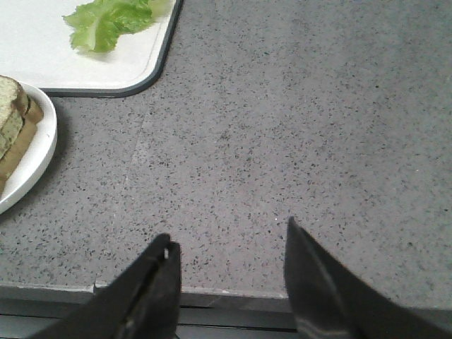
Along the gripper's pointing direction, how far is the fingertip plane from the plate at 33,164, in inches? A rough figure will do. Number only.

8

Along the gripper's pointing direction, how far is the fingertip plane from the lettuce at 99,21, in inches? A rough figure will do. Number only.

14

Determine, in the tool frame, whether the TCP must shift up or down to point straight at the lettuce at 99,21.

up

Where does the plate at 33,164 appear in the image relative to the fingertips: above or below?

above

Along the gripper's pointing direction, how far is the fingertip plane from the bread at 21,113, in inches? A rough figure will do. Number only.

9

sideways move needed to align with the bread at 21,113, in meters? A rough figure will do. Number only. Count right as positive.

-0.19

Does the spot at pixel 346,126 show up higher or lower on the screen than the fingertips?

higher

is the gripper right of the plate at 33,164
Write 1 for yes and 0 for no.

1

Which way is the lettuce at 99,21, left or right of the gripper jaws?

left

